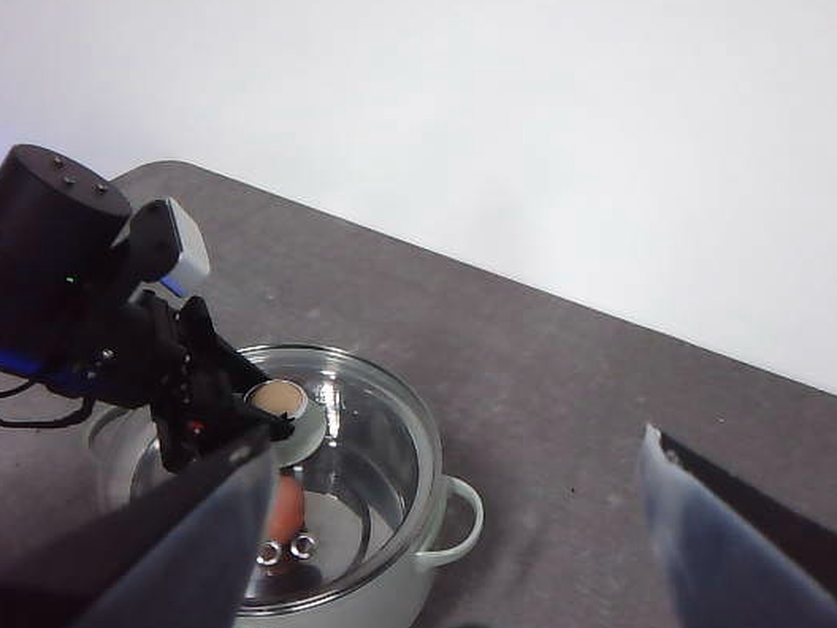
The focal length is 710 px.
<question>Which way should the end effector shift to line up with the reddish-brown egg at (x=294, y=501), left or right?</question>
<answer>left</answer>
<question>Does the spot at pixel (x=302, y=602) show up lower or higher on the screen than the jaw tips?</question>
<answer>lower</answer>
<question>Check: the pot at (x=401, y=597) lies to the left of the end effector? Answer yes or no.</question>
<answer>yes</answer>
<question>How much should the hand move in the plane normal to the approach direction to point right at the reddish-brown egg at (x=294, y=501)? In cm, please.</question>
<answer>12.0 cm left, then 25.1 cm down</answer>
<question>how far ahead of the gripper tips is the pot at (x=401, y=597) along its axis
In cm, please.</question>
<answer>27.5 cm</answer>
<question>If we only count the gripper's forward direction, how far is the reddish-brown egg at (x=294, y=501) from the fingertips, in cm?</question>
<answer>32.2 cm</answer>
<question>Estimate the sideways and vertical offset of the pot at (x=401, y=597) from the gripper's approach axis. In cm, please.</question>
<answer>3.9 cm left, then 29.6 cm down</answer>
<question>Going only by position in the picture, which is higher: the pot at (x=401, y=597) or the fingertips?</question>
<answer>the fingertips</answer>
